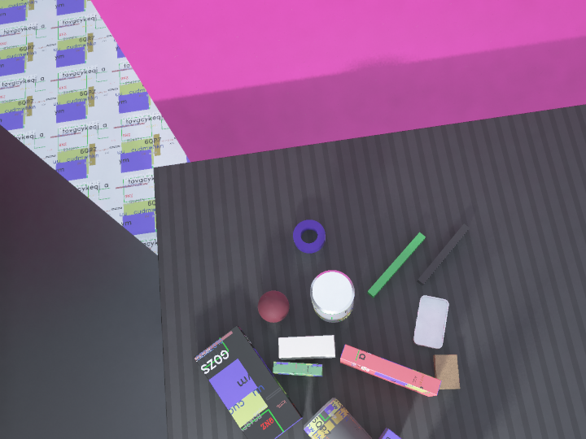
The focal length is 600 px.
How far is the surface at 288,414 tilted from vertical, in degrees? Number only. 90
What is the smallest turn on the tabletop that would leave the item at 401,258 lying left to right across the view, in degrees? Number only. 48
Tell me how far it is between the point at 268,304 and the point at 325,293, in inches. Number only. 4.5
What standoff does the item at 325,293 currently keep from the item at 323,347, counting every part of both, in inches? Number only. 1.1
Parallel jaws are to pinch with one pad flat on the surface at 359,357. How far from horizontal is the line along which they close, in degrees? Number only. 90
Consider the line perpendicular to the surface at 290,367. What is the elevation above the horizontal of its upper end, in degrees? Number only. 90
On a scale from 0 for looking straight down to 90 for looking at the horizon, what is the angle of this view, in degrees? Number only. 18
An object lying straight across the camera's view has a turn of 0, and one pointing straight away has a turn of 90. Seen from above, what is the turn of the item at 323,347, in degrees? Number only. 2
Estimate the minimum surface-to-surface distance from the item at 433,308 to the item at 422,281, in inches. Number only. 0.8
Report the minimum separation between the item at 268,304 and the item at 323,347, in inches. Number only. 1.2
